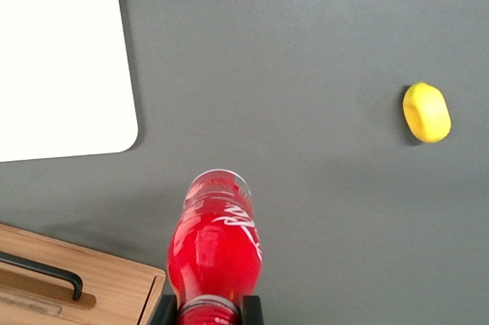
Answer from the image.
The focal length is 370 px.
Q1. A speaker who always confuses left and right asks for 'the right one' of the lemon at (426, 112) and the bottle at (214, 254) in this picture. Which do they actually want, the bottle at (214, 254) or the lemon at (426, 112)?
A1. the bottle

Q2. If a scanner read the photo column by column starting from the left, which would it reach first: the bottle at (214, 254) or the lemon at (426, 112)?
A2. the bottle

